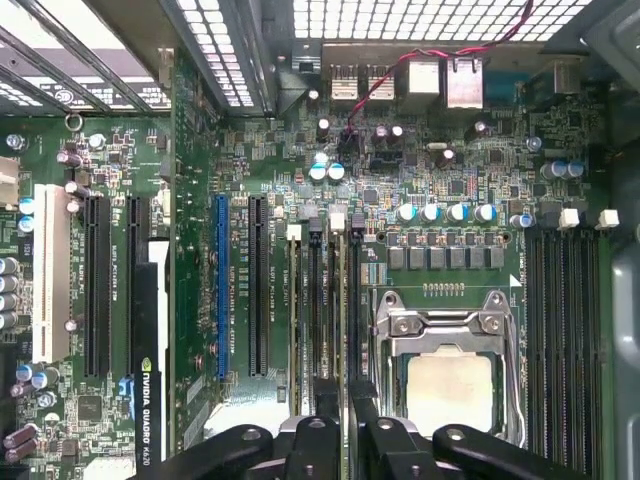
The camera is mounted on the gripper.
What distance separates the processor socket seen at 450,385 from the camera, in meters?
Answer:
0.198 meters
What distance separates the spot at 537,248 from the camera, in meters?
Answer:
0.204 meters
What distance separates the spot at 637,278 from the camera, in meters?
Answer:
0.201 meters
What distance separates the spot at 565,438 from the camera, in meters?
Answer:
0.204 meters
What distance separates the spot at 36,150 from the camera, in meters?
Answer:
0.203 meters
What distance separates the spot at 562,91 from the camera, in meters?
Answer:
0.185 meters
